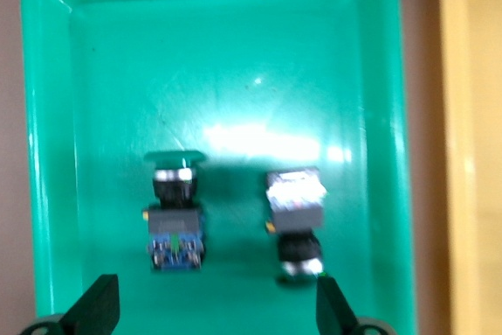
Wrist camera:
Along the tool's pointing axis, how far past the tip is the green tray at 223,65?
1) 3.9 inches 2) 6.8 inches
1)

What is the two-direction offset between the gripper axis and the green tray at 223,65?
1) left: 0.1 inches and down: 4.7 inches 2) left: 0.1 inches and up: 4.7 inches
2)

